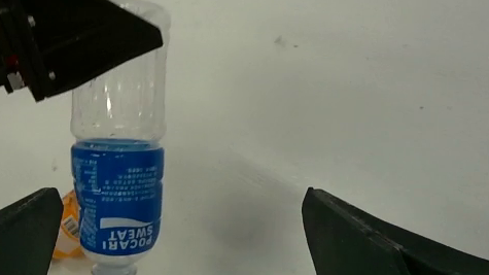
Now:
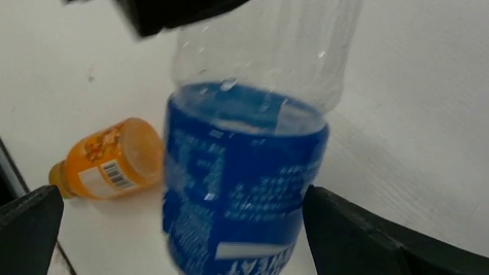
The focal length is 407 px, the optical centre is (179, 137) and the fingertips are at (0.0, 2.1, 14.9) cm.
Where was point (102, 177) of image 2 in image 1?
[64, 233]
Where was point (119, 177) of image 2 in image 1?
[76, 229]
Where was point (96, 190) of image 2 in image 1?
[62, 246]
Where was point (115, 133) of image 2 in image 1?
[69, 196]
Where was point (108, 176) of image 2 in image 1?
[68, 230]
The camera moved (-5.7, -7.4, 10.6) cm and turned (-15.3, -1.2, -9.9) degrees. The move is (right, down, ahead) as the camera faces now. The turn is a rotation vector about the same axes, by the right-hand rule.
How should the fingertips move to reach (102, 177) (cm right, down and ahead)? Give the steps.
In image 1: (64, 233)
Lens distortion: small
With the camera's turn undone = (64, 233) rotated by (15.3, 1.2, 9.9) degrees = (70, 103)
Disparity in y = 103 - 177 = -74 px
Pixels from centre = 103 - 137 = -34 px
Depth = (focal length * move down - pixels from centre * move ahead) / disparity = (407 * (-7.4) - (-34) * 10.6) / (-74) = (-3011.8 - (-360.4)) / (-74) = -2651.4 / (-74) = 35.8 cm
Right of the camera = (x - centre x) * depth / focal length = (102 - 179) * 35.8 / 407 = -6.8 cm
Down from the camera = (y - centre y) * depth / focal length = (177 - 137) * 35.8 / 407 = 3.5 cm
Offset = (right, down, depth) - fingertips = (-6.8, 3.5, 35.8) - (0.0, 2.1, 14.9) = (-6.8, 1.4, 20.9) cm
If I closed now, would that point be between the fingertips? no
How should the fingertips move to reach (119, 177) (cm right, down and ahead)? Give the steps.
In image 1: (76, 229)
Lens distortion: small
With the camera's turn undone = (76, 229) rotated by (15.3, 1.2, 9.9) degrees = (82, 101)
Disparity in y = 101 - 177 = -76 px
Pixels from centre = 101 - 137 = -36 px
Depth = (focal length * move down - pixels from centre * move ahead) / disparity = (407 * (-7.4) - (-36) * 10.6) / (-76) = (-3011.8 - (-381.6)) / (-76) = -2630.2 / (-76) = 34.6 cm
Right of the camera = (x - centre x) * depth / focal length = (119 - 179) * 34.6 / 407 = -5.1 cm
Down from the camera = (y - centre y) * depth / focal length = (177 - 137) * 34.6 / 407 = 3.4 cm
Offset = (right, down, depth) - fingertips = (-5.1, 3.4, 34.6) - (0.0, 2.1, 14.9) = (-5.1, 1.3, 19.7) cm
If I closed now, would that point be between the fingertips? no
